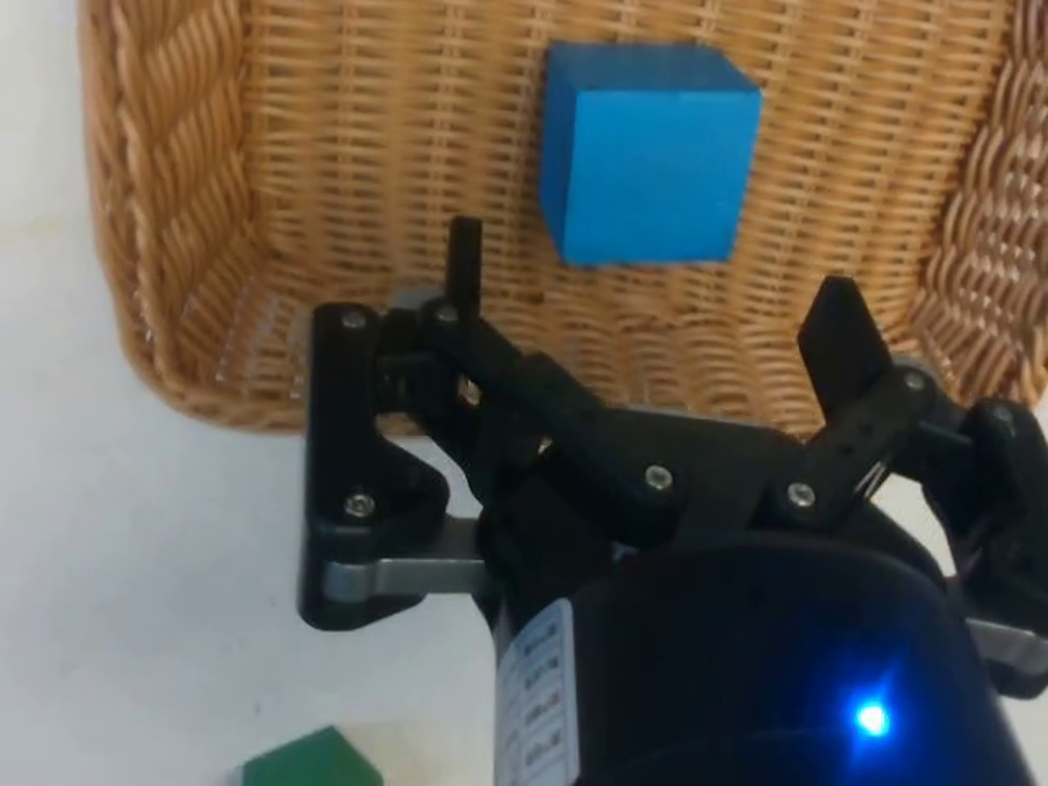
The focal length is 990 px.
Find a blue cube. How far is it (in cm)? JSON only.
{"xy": [649, 126], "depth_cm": 26.3}
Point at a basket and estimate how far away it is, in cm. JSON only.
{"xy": [289, 148], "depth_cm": 30.7}
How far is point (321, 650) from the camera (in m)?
0.453
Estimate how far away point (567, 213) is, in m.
0.275
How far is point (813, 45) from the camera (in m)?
0.307
